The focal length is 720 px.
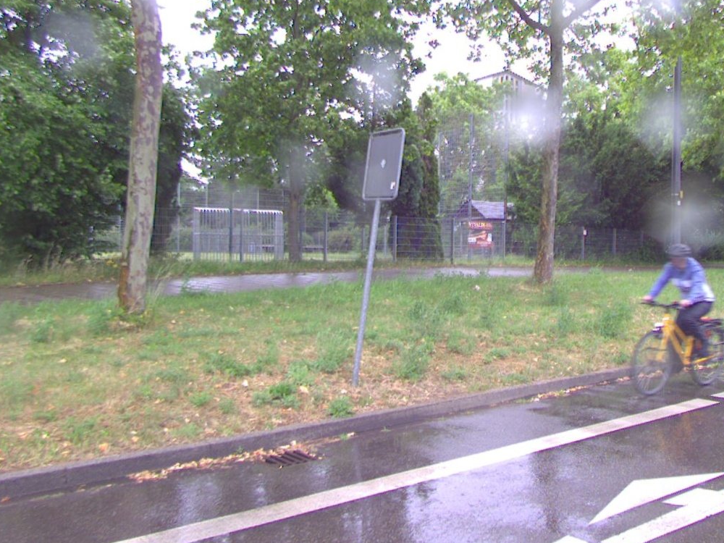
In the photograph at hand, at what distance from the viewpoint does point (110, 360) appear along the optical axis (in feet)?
23.4

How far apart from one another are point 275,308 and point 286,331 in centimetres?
167

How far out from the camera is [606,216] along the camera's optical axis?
28.5 meters

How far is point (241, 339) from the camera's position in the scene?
8175mm

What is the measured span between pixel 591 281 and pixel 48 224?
11952mm

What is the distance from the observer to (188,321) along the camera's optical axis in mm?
9124

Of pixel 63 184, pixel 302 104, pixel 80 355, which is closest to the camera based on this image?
pixel 80 355

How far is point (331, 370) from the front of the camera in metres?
7.45

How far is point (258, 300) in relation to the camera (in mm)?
10959

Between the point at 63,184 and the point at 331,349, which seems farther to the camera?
the point at 63,184

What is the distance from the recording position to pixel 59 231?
16.0 meters

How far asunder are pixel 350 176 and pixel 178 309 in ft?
36.9

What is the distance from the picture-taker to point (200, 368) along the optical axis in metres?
7.06

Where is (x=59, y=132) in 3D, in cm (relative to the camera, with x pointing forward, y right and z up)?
(1464, -584, 262)

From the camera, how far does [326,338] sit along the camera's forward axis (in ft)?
25.7

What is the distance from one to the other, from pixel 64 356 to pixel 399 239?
55.1 feet

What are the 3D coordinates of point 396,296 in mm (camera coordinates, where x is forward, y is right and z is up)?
(11862, 597, -400)

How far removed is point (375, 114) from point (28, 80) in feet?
33.5

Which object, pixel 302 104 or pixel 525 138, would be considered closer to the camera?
pixel 302 104

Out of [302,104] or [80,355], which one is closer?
[80,355]

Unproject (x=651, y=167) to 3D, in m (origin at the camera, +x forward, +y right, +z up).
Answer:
(30.28, 12.70, 4.38)

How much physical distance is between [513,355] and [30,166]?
34.1 feet

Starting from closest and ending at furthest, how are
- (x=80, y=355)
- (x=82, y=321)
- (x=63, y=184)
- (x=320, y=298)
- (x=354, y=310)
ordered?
(x=80, y=355) < (x=82, y=321) < (x=354, y=310) < (x=320, y=298) < (x=63, y=184)
